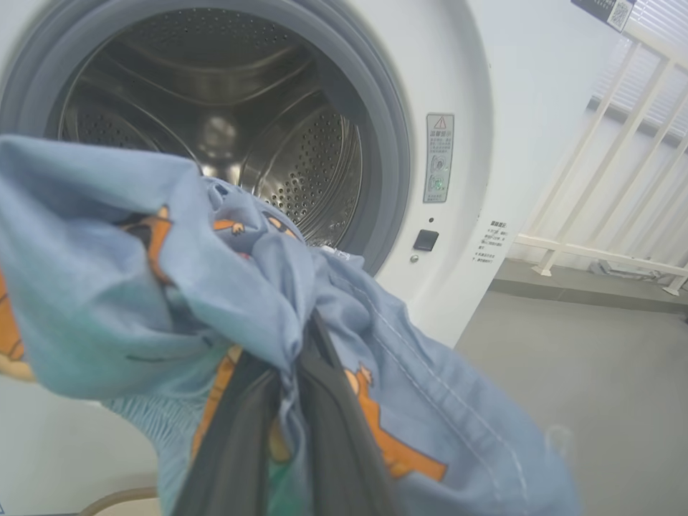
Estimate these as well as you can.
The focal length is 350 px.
The camera depth at the spot at pixel (676, 82) is 1218 mm.
Taking depth into account, the spot at pixel (368, 85) and the spot at pixel (325, 39) are 44 mm apart.
The segment joining the spot at pixel (676, 82) and the spot at pixel (666, 391) has a length of 987 mm.
The distance separating the spot at pixel (358, 87) and the spot at pixel (482, 213) is roughly 167 mm.
The camera sees the spot at pixel (358, 87) at a depth of 260 mm.
